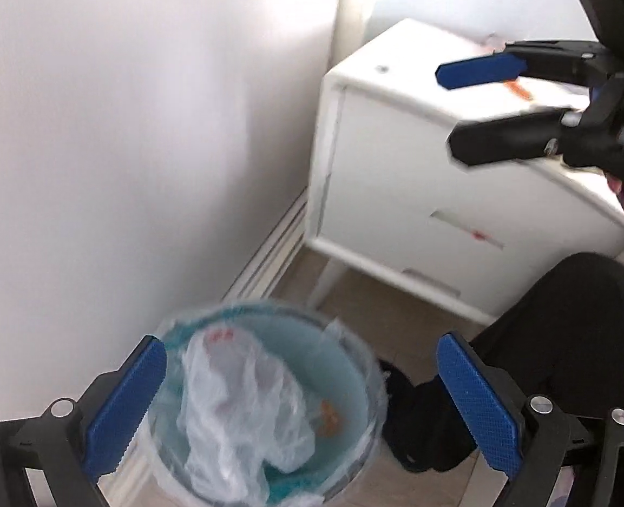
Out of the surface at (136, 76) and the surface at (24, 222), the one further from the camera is the surface at (136, 76).
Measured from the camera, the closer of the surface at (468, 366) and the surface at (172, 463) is the surface at (468, 366).
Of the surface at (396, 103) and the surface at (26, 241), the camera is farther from the surface at (396, 103).
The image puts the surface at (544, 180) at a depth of 25.1 cm.
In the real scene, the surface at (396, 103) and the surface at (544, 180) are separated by 15.7 cm, point to point.
